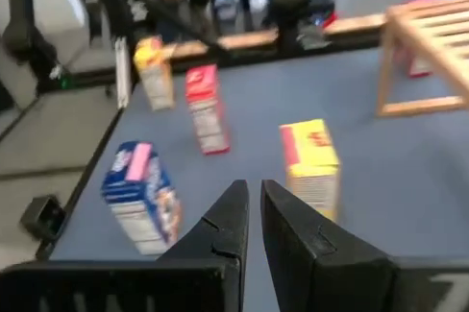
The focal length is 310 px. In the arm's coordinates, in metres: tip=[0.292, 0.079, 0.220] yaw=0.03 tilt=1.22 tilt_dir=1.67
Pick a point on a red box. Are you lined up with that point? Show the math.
Red box: pixel (205, 103)
Spot straight below the gripper: below the picture
Gap right in the picture ≈ -0.066 m
Gap up in the picture ≈ 0.267 m
Picture right, in the arm's axes = (cos(yaw), sin(yaw)) = (cos(0.03), sin(0.03)) = (1.000, 0.030)
Picture up, in the arm's axes = (-sin(yaw), cos(yaw)) = (-0.030, 1.000)
Move = gap right × picture right + gap up × picture up = -0.066 × (1.000, 0.030) + 0.267 × (-0.030, 1.000) = (-0.074, 0.265) m
Goal = tip + move = (0.292, 0.079) + (-0.074, 0.265) = (0.218, 0.344) m
Length of the move = √((-0.074)² + 0.265²) = 0.275 m
Lined up (within 0.02 m)? 0.275 ≥ 0.02, so no
